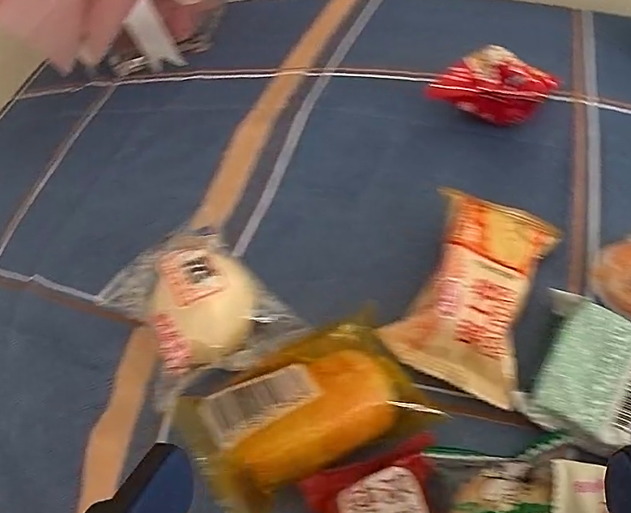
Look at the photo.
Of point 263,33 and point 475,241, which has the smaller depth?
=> Point 475,241
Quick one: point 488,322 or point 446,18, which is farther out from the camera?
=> Point 446,18
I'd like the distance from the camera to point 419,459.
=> 8 inches
